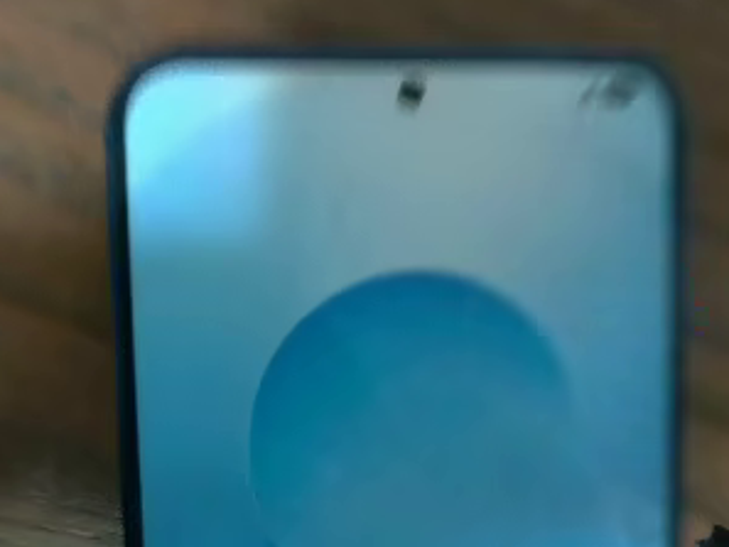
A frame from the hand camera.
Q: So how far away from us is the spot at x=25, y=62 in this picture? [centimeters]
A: 9.7cm.
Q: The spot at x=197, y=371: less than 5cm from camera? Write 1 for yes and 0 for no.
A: 0
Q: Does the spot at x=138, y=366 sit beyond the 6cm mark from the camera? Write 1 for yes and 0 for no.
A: 1
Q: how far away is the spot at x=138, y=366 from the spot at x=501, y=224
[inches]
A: 1.9in.
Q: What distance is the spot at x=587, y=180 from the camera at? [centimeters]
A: 10.6cm.
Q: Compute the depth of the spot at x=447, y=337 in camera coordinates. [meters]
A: 0.102m.
